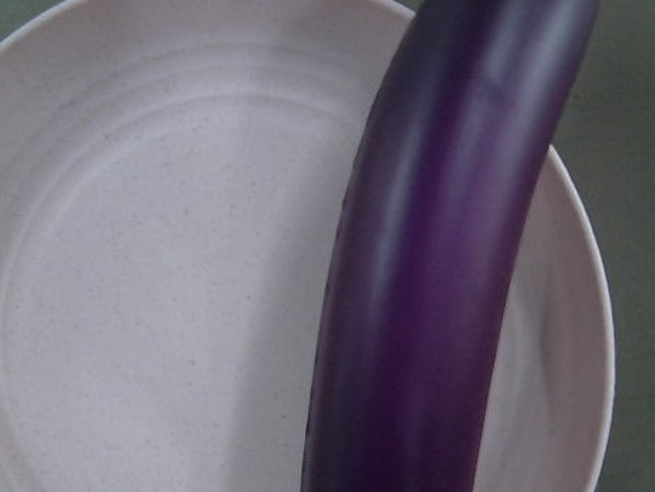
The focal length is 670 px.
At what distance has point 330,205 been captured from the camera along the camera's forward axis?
0.707 ft

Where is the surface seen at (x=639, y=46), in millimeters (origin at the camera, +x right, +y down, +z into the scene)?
(97, -62, 210)

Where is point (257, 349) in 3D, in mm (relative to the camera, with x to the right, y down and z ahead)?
(-23, 34, 216)

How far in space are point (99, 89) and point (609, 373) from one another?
17.7cm

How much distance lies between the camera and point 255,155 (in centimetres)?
21.8

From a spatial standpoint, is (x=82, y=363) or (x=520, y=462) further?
(x=82, y=363)

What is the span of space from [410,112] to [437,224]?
0.085 ft

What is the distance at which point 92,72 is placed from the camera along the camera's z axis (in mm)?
210

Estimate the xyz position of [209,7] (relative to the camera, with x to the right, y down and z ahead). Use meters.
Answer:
(-0.035, -0.071, 0.203)

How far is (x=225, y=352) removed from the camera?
0.216 metres

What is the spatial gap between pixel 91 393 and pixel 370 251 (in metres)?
0.127

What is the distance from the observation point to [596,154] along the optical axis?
0.210m

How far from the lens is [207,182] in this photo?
21.9cm

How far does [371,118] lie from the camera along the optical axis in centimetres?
15.7

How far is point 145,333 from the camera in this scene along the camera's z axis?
0.219 metres

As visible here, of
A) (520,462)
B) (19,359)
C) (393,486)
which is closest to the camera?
(393,486)

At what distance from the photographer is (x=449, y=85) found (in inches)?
5.77

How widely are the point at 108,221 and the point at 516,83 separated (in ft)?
0.457

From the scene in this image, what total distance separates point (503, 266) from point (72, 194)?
5.74 inches

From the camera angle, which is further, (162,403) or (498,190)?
(162,403)

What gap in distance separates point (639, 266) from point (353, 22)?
114 millimetres

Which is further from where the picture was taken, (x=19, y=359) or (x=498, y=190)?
(x=19, y=359)

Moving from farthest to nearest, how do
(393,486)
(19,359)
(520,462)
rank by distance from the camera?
(19,359)
(520,462)
(393,486)
